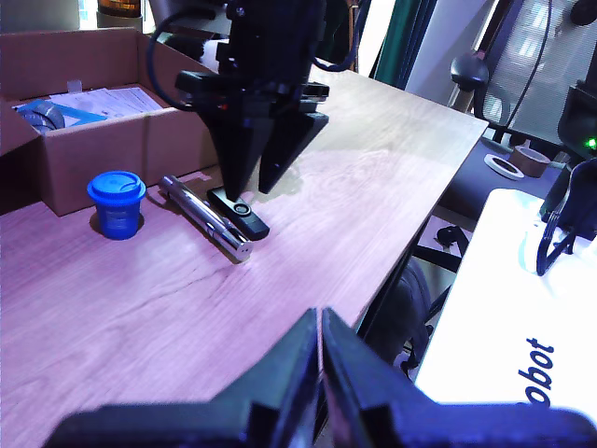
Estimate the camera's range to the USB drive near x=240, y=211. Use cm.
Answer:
35.7
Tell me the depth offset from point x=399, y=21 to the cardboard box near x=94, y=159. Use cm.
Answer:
-126.0
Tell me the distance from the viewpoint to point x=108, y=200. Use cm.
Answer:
28.7
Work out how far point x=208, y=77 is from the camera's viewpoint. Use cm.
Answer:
26.9
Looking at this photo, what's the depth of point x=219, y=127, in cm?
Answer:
31.3
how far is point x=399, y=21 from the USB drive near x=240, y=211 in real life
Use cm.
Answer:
149.4
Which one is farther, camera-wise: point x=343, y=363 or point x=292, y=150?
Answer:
point x=292, y=150
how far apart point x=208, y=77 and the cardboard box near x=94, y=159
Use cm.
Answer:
11.5
